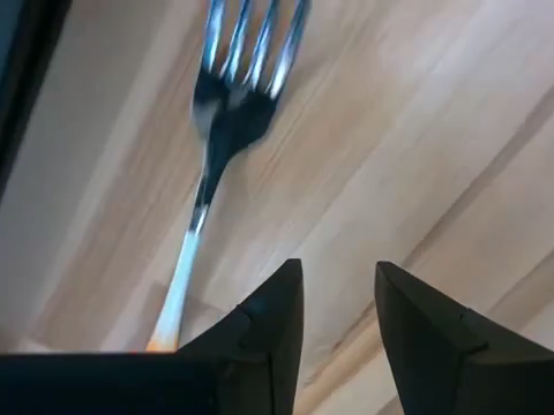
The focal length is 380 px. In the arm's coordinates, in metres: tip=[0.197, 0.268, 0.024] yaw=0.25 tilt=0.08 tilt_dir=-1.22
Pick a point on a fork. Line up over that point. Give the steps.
Fork: at (236, 104)
Spot straight below the gripper: (333, 227)
Gap right in the picture ≈ -0.032 m
Gap up in the picture ≈ 0.045 m
Picture right, in the arm's axes = (cos(yaw), sin(yaw)) = (cos(0.25), sin(0.25)) = (0.969, 0.247)
Picture up, in the arm's axes = (-sin(yaw), cos(yaw)) = (-0.247, 0.969)
Move = gap right × picture right + gap up × picture up = -0.032 × (0.969, 0.247) + 0.045 × (-0.247, 0.969) = (-0.042, 0.036) m
Target = tip + move = (0.197, 0.268) + (-0.042, 0.036) = (0.155, 0.304) m
Distance to move = √((-0.042)² + 0.036²) = 0.055 m
Lined up to begin with (within 0.02 m)? 0.055 ≥ 0.02, so no
